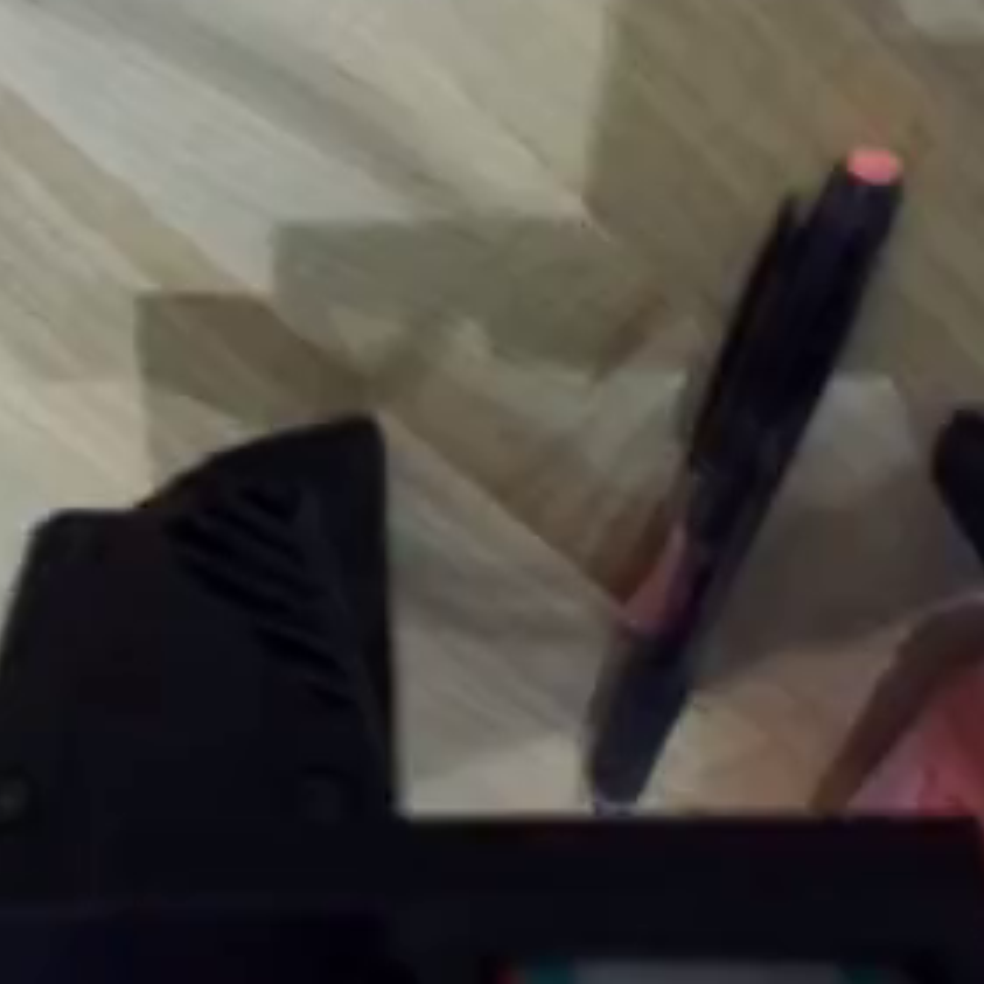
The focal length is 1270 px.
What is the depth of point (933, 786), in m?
0.22
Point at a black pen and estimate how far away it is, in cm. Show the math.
Position in the image: (744, 439)
Endpoints: (683, 458), (774, 496)
Span in the image = √((774 - 683)² + (496 - 458)²) = 99 px
True span ≈ 1.5 cm
Distance = focal length · true span / span in the image = 1270 · 1.5 / 99 = 19.2 cm
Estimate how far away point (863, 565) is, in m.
0.22
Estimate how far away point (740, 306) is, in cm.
19.7
